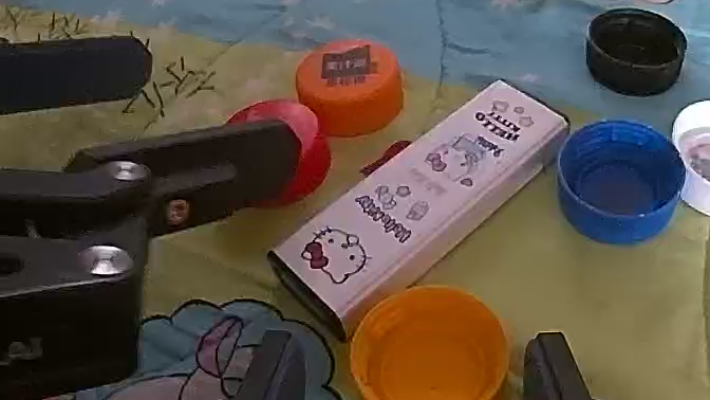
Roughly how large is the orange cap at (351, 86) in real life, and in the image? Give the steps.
Physical size ≈ 2.9 cm
Edge pixels: (298, 97), (400, 77)
Size in the image = √((400 - 298)² + (97 - 77)²) = 104 px
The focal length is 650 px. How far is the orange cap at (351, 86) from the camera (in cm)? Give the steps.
Distance = focal length × physical size / size in the image = 650 × 2.9 / 104 = 18.1 cm
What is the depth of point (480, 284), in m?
0.14
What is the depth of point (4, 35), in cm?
22.9
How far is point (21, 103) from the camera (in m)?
0.15
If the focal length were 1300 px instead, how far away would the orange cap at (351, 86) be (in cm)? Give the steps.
Distance = focal length × physical size / size in the image = 1300 × 2.9 / 104 = 36.2 cm
